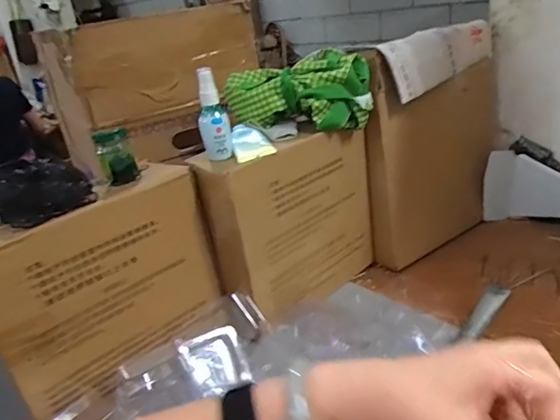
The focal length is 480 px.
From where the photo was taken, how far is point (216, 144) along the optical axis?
2.147 feet

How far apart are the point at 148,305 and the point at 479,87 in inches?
27.41

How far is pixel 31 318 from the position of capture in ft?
1.82

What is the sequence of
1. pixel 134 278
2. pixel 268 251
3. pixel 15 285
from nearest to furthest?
1. pixel 15 285
2. pixel 134 278
3. pixel 268 251

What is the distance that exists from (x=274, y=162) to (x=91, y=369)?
347mm

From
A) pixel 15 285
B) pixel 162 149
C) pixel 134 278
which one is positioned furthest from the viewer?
pixel 162 149

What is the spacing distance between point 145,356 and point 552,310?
1.993 ft

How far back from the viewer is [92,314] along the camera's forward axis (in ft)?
1.99

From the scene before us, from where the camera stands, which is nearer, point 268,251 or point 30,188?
point 30,188

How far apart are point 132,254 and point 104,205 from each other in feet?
0.24

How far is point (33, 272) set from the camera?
1.777 feet

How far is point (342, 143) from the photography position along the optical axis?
75.8 centimetres

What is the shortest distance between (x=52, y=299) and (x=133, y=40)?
44.2 centimetres

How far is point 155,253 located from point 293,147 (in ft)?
0.77

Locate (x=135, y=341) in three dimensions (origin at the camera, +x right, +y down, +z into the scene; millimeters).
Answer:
(-186, 170, 645)

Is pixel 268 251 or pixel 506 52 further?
pixel 506 52

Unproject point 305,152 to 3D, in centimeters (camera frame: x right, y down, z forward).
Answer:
(3.8, -8.4, 70.5)

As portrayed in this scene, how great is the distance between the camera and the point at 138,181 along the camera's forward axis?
2.055ft

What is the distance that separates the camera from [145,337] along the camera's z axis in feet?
2.15

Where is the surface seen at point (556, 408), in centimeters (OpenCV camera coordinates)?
(15.4, 11.1, 26.3)

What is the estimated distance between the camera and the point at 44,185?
1.879 ft

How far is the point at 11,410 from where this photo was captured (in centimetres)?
49.9

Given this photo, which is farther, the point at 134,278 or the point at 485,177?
the point at 485,177
